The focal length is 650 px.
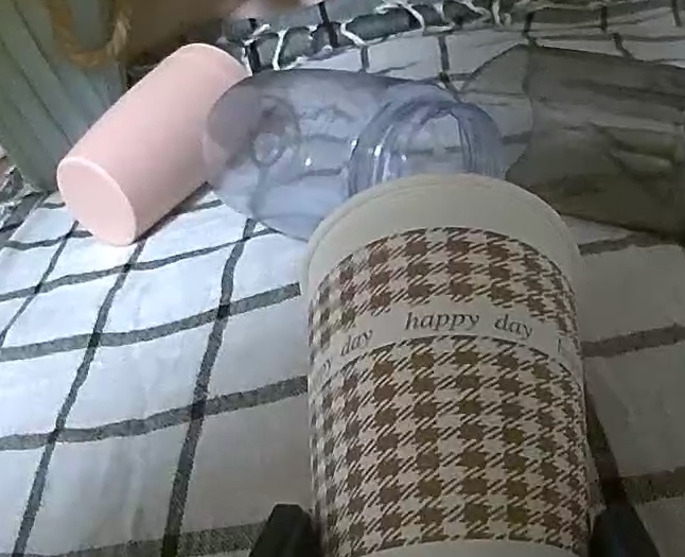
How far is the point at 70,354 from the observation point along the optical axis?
0.259 m

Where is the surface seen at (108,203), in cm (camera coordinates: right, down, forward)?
(-11.7, -3.9, 31.0)

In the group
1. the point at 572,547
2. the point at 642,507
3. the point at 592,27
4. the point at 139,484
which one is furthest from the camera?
the point at 592,27

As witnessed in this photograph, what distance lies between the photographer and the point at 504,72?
9.58 inches

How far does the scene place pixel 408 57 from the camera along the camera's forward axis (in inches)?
17.93

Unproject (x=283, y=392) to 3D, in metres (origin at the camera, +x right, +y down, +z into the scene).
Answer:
(-0.019, 0.036, 0.206)

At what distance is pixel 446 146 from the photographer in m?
0.215

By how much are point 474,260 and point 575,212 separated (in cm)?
12.7

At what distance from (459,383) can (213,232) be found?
0.218 meters

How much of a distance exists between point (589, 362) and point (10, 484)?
7.95 inches

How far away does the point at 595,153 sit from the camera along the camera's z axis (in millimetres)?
217

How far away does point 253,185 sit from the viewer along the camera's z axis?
254 mm

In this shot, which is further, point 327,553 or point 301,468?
point 301,468

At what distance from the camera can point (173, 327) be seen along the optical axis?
0.255 m

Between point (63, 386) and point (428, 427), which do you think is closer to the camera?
point (428, 427)

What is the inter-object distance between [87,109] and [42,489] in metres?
0.310

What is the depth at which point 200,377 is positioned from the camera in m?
0.225

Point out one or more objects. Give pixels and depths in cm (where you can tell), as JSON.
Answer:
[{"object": "paper cup", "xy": [451, 397], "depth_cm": 11.1}, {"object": "pink cup", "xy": [140, 143], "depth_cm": 31.2}, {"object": "smoky grey glass", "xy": [620, 143]}, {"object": "clear bluish cup", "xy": [310, 143]}, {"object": "sunflower pot", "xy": [35, 58], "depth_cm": 38.5}]
